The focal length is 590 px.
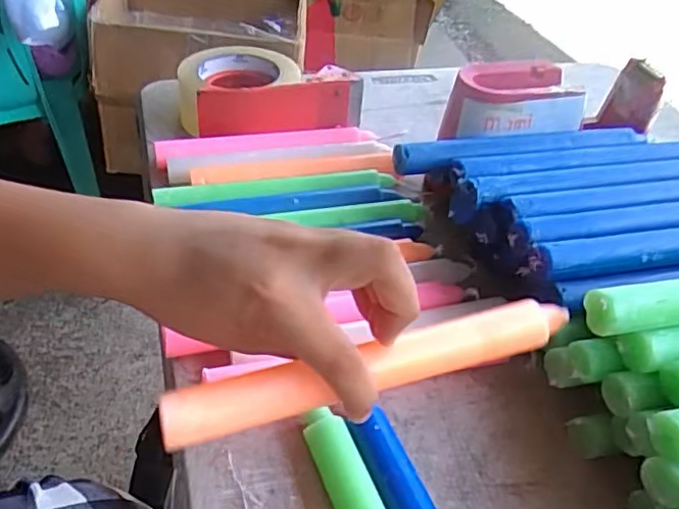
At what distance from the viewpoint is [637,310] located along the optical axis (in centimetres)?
30.3

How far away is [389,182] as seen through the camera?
1.678 feet

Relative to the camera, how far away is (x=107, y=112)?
3.627ft

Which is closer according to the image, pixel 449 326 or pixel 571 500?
pixel 449 326

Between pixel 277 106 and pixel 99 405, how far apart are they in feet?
2.753

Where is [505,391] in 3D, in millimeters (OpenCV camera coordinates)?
(102, 85, 380)

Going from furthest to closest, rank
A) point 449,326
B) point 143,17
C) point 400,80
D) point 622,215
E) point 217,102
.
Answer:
1. point 143,17
2. point 400,80
3. point 217,102
4. point 622,215
5. point 449,326

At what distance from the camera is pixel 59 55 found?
1.086 meters

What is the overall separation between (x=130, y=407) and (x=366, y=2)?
3.630 ft

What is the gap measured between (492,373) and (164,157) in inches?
12.12

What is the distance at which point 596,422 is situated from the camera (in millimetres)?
347

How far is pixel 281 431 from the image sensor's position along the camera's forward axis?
33.4cm

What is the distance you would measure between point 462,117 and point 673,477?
29.1 centimetres

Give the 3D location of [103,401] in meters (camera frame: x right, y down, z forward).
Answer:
(-0.468, 0.292, 1.131)

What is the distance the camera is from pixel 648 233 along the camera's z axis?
1.295 feet

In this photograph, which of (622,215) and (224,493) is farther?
(622,215)

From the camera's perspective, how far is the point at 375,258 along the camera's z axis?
0.820ft

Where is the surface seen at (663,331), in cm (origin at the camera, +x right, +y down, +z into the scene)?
(16.1, 3.9, 31.8)

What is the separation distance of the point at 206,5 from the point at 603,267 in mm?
1130

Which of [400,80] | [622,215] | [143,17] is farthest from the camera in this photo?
[143,17]

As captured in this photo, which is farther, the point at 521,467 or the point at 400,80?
the point at 400,80

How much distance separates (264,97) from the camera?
1.717ft

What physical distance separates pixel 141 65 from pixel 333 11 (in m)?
0.619
